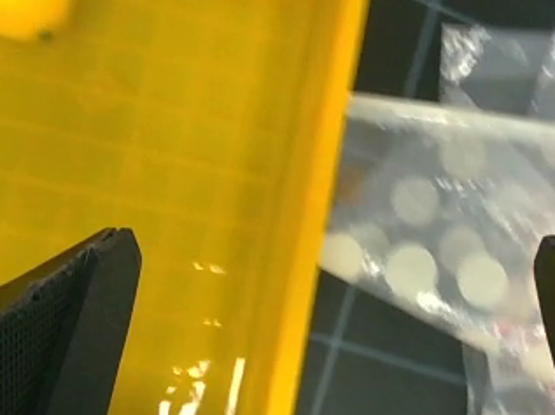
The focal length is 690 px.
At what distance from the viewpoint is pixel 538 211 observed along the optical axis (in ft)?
1.321

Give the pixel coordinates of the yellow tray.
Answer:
(193, 165)

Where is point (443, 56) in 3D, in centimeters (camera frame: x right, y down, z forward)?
(10.2, -9.2, 41.0)

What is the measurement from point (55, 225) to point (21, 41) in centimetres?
9.8

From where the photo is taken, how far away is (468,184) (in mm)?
405

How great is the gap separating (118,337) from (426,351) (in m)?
0.283

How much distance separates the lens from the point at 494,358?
0.396 meters

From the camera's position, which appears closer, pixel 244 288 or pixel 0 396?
pixel 0 396

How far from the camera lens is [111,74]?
37.7 cm

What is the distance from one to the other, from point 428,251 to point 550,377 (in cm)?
9.7

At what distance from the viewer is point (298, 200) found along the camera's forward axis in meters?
0.338

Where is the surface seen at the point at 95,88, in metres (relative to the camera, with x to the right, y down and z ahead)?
(-0.096, -0.064, 0.375)

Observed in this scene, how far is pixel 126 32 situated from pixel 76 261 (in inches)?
10.92

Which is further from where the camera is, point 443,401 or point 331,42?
point 443,401

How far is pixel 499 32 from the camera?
1.362ft

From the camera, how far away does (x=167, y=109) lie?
380 millimetres

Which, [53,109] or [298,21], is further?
[298,21]

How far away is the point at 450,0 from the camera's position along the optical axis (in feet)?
1.389
